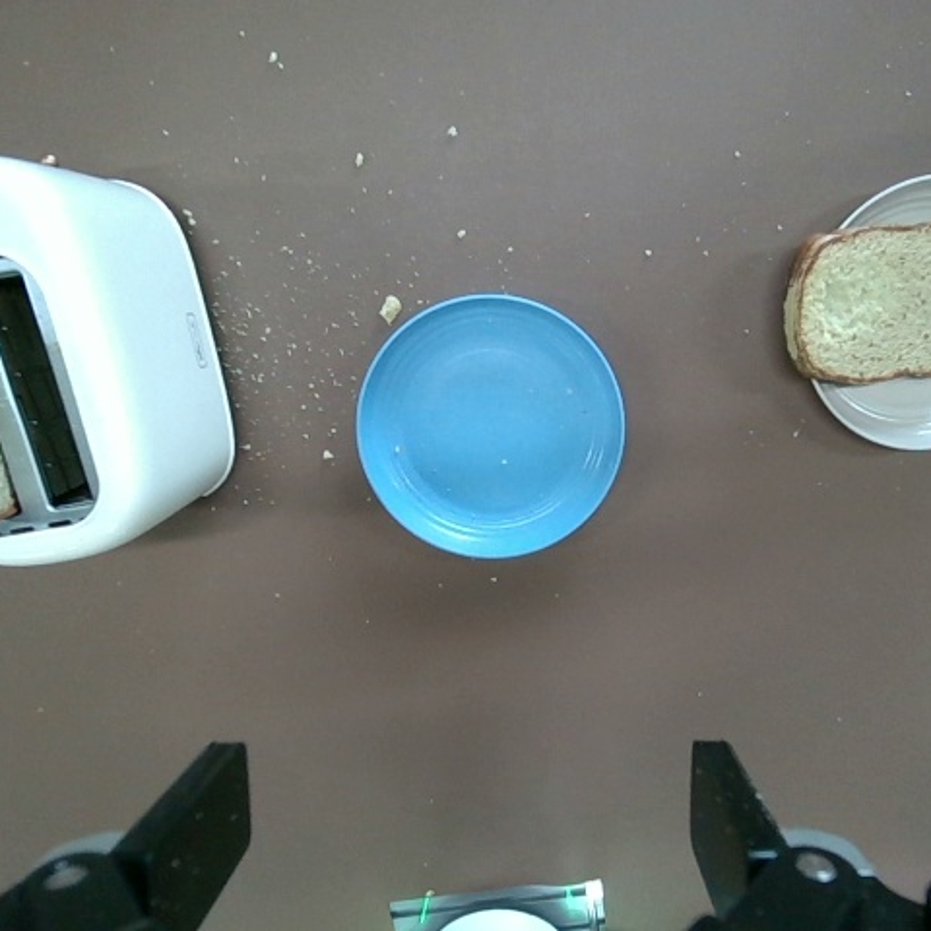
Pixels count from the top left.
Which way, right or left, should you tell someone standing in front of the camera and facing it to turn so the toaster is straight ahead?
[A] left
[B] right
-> [B] right
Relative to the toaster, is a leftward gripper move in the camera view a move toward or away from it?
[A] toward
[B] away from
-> [A] toward
